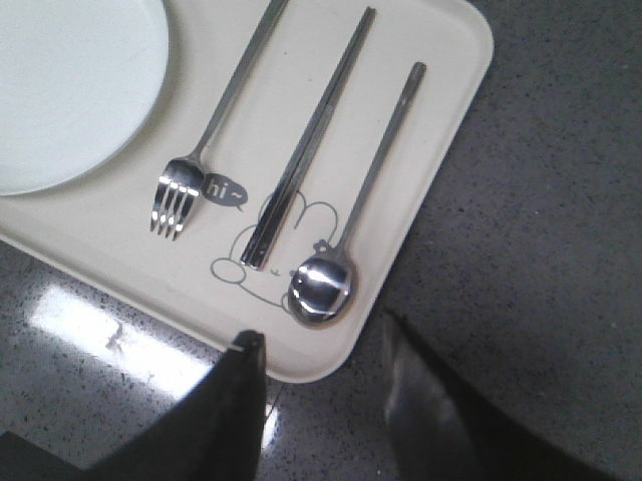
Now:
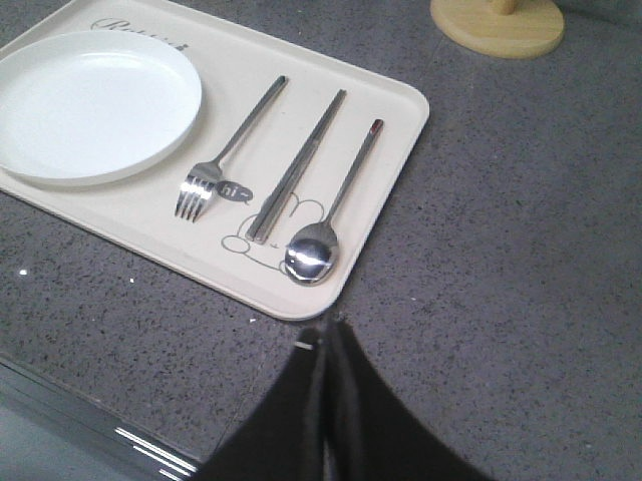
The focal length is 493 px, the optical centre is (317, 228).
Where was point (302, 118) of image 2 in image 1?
[312, 62]
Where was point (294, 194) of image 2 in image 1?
[300, 194]
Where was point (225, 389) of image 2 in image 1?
hidden
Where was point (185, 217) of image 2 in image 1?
[163, 234]
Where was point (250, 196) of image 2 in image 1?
[244, 198]
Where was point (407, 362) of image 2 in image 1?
hidden
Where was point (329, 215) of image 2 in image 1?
[344, 234]
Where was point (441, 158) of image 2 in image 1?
[499, 127]
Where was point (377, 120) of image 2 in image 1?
[417, 65]
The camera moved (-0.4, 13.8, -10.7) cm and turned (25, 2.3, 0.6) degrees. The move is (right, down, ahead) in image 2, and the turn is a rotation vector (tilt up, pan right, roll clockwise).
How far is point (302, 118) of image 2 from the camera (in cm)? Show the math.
In image 1: (312, 62)
Lens distortion: small
With the camera's turn undone = (312, 62) rotated by (-25, -2.3, -0.6) degrees = (292, 283)
Shift in y = 283 - 118 = 165 px
Pixels from centre = 283 - 228 = 55 px
Depth = (focal length * move down - pixels from centre * move ahead) / shift = (493 * 13.8 - 55 * (-10.7)) / 165 = (6803.4 - (-588.5)) / 165 = 7391.9 / 165 = 44.8 cm
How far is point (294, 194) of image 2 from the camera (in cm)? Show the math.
In image 1: (300, 194)
Lens distortion: small
With the camera's turn undone = (300, 194) rotated by (-25, -2.3, -0.6) degrees = (279, 418)
Shift in y = 418 - 194 = 224 px
Pixels from centre = 418 - 228 = 190 px
Depth = (focal length * move down - pixels from centre * move ahead) / shift = (493 * 13.8 - 190 * (-10.7)) / 224 = (6803.4 - (-2033)) / 224 = 8836.4 / 224 = 39.4 cm
